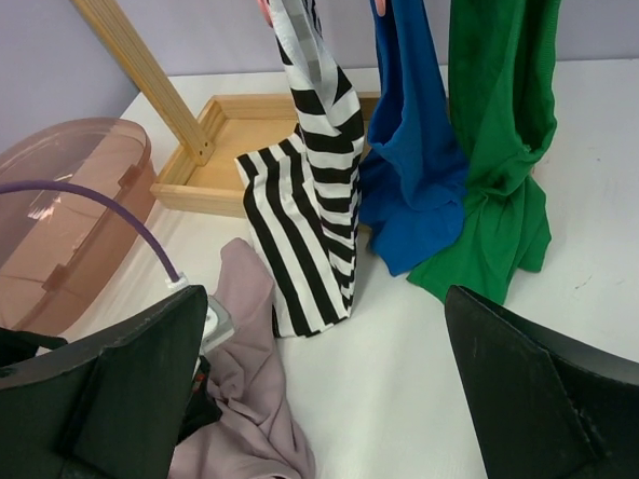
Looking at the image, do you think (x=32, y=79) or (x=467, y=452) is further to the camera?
(x=32, y=79)

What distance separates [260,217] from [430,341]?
28.5 cm

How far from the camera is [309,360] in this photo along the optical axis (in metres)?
0.505

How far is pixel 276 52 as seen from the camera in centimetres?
85.1

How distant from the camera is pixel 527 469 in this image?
8.9 cm

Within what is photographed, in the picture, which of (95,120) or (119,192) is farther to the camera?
(95,120)

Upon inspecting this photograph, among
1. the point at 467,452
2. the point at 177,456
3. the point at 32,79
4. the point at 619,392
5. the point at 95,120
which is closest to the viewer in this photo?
the point at 619,392

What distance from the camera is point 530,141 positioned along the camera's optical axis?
33.2 cm

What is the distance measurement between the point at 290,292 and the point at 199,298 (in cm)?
41.5

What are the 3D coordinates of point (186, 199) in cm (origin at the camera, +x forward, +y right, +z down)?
(68.5, -21.4, -6.5)

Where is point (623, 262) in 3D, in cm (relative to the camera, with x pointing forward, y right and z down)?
(46.3, 34.2, 2.6)

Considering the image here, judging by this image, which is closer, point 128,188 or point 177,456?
point 177,456

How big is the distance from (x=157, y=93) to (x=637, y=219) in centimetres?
67.7

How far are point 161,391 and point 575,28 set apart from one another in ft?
2.490

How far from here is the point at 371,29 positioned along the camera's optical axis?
2.430ft

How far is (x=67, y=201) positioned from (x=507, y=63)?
32.64 inches

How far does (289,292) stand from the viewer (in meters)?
0.556

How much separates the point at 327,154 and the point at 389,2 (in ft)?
0.411

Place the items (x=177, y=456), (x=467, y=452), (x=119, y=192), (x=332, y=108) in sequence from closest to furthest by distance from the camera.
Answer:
(x=332, y=108)
(x=467, y=452)
(x=177, y=456)
(x=119, y=192)

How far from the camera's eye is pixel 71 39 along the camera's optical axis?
35.06 inches

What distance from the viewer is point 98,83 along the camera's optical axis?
960 mm

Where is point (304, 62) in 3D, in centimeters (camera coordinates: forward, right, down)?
(32.0, -1.1, -13.4)

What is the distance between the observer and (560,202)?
52.7cm
